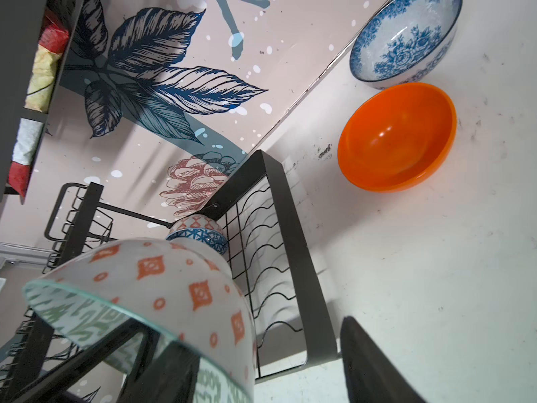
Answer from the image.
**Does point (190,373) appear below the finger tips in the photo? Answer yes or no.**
yes

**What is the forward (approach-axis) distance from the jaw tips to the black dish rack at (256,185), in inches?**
13.1 inches

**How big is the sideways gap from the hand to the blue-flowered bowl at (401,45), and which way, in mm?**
175 millimetres to the right

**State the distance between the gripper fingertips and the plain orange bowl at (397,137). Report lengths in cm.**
25.3 centimetres

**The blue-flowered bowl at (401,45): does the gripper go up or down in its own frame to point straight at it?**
up

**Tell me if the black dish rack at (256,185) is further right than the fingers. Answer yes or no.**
no

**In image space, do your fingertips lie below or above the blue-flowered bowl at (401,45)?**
below

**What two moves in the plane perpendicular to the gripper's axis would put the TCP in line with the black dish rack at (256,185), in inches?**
1.2 inches to the left and 3.3 inches down

